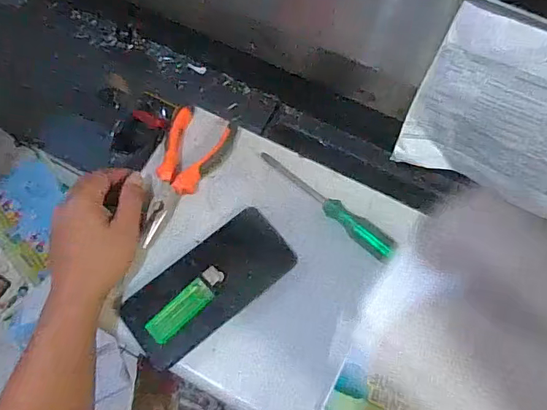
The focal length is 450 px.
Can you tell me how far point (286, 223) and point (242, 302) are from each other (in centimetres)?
8.8

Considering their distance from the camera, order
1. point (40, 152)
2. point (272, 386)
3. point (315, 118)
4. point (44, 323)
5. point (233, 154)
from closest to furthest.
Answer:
1. point (44, 323)
2. point (272, 386)
3. point (233, 154)
4. point (315, 118)
5. point (40, 152)

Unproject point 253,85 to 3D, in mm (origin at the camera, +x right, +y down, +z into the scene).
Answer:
(-29, -175, 662)

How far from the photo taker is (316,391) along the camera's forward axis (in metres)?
0.406

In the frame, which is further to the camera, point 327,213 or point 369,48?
point 369,48

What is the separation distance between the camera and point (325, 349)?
0.414 meters

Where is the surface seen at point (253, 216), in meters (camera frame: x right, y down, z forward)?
(-0.020, 0.012, 0.447)

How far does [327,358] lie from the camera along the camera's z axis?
41.2 centimetres

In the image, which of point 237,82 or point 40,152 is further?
point 40,152

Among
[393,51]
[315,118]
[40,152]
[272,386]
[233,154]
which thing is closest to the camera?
[272,386]

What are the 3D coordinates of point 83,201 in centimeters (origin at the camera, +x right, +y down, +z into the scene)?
(-17.2, -0.3, 40.8)

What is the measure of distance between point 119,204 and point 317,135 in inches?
12.68

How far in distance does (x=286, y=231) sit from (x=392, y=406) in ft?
0.598

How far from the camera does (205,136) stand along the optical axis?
48.8cm

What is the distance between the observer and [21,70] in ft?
3.862

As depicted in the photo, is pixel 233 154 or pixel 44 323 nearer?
pixel 44 323

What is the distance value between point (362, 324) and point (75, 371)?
0.248 meters

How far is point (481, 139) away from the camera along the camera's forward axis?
0.474 m

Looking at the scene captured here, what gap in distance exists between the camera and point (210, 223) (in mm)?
449

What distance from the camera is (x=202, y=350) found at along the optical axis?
1.367 feet

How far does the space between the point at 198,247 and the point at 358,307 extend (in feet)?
0.532

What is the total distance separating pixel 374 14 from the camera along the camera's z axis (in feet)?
1.915

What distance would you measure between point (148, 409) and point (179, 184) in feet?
0.869
